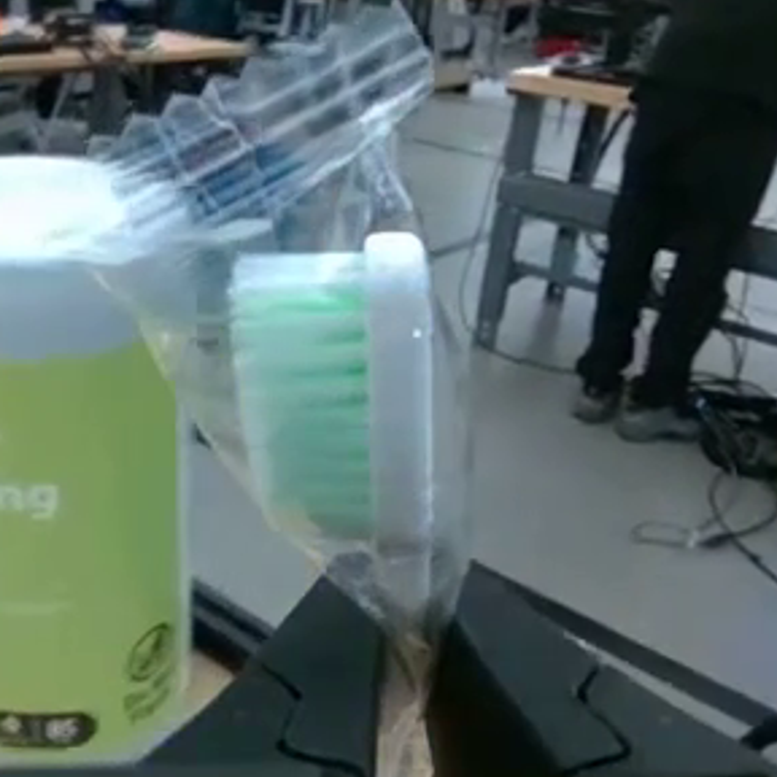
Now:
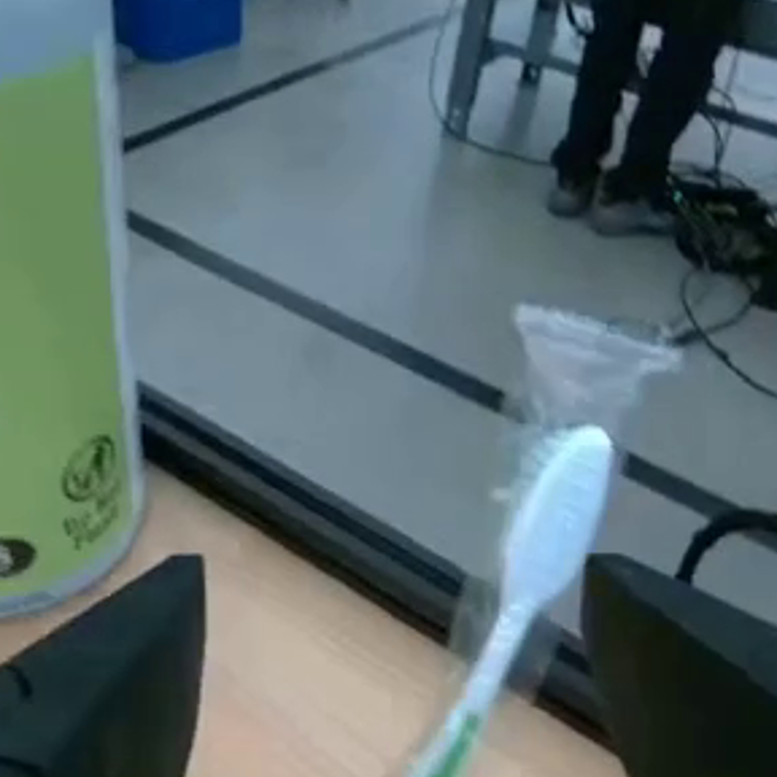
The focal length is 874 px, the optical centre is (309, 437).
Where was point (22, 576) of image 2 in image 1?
[82, 747]
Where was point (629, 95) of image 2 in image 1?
[649, 311]
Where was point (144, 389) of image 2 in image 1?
[198, 586]
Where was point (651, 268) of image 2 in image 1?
[679, 473]
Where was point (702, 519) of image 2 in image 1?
[745, 726]
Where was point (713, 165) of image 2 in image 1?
[733, 376]
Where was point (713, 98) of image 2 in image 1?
[728, 315]
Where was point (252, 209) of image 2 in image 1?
hidden
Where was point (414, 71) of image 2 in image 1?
[446, 287]
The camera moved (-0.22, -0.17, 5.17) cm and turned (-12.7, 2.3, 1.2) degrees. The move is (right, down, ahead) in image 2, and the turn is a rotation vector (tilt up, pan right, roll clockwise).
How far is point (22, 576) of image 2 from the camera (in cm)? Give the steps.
Match in image 1: (82, 747)
Lens distortion: small
Without the rotation = (82, 747) rotated by (12.7, -2.3, -1.2) degrees = (61, 549)
Parallax in x = 61 - 22 = 39 px
Pixels from centre = 61 - 309 = -248 px
Depth = (focal length * move right - pixels from centre * move ahead) / parallax = (874 * (-0.22) - (-248) * 5.17) / 39 = (-192.28 - (-1282.16)) / 39 = 1089.88 / 39 = 27.9 cm
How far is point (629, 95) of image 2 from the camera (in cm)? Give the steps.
Match in image 1: (649, 311)
Lens distortion: small
Without the rotation = (649, 311) rotated by (12.7, -2.3, -1.2) degrees = (623, 100)
Parallax in x = 623 - 629 = -6 px, too small to triangulate
Depth by eye ≈ 216.3 cm
